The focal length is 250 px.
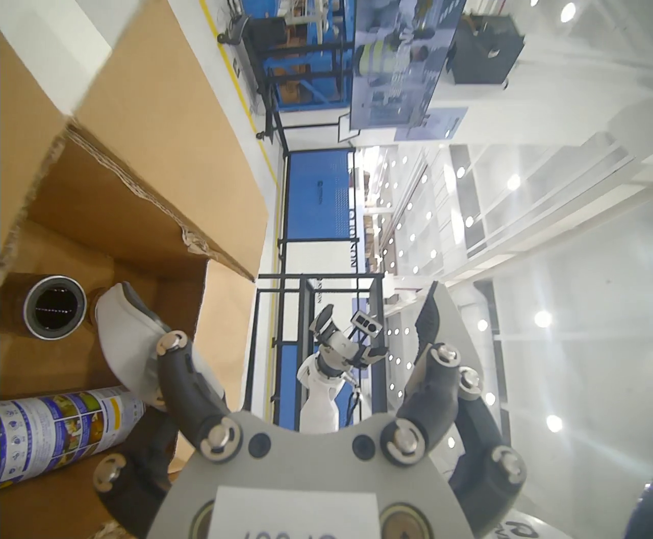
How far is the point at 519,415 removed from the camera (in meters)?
3.000

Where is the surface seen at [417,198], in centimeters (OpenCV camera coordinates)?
(229.1, -162.3, 524.4)

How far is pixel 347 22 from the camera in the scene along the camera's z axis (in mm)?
2261

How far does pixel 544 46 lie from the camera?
2663 mm

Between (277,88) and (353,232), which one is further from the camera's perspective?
(353,232)

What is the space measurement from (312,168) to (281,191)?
588 millimetres

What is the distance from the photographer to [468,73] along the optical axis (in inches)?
101.92

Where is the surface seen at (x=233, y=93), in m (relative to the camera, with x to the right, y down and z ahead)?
(-0.668, -1.528, 2.008)

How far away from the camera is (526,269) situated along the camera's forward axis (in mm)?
3204

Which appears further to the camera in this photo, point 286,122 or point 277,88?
point 286,122

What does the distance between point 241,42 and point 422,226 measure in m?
4.523

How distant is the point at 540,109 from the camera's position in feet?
9.119

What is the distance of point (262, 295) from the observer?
2860 millimetres

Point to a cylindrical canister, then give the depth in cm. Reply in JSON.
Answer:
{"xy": [60, 435], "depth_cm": 18.0}

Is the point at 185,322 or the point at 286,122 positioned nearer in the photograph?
the point at 185,322

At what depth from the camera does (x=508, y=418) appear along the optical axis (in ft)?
10.329

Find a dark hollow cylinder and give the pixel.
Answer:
(52, 305)

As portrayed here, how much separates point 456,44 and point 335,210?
2298 millimetres

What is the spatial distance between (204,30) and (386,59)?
1454mm
